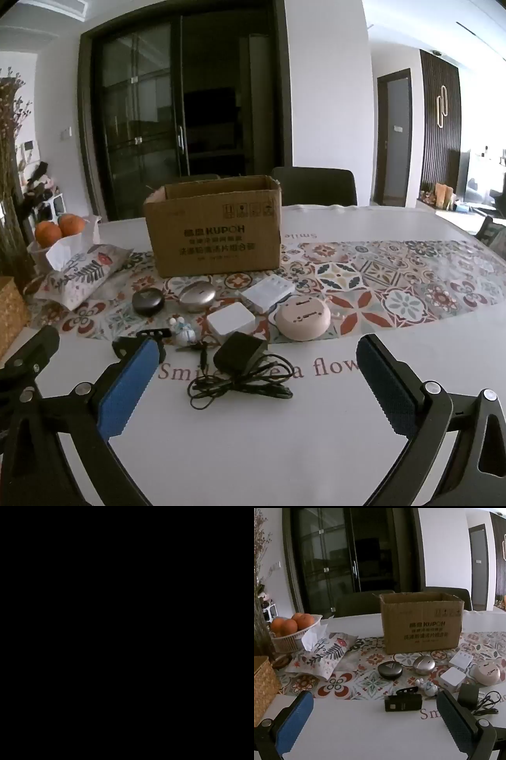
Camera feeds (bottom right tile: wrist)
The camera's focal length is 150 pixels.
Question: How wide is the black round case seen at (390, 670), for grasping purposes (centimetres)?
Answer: 5.8 centimetres.

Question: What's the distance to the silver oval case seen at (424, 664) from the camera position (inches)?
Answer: 13.2 inches.

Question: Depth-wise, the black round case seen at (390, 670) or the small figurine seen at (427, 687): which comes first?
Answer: The small figurine.

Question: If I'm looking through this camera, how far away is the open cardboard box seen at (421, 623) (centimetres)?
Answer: 37.5 centimetres.

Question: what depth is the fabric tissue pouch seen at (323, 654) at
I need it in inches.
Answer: 14.5 inches.

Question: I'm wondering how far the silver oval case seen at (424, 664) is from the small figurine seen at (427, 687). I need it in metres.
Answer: 0.070 metres.

